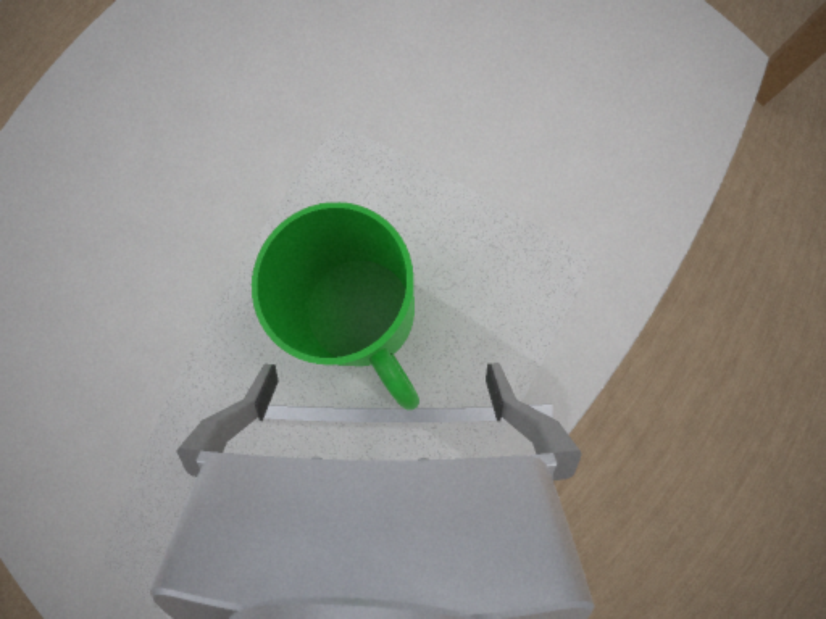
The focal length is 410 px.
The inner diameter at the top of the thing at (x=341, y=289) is 6.8 cm.
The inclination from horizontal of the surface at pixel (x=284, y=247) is 90 deg.
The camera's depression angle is 82 deg.
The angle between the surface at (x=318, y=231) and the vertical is 0 deg.
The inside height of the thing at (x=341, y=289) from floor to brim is 9.3 cm.
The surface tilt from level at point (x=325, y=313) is 0 deg.
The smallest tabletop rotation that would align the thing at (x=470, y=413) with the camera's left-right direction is 0 deg.
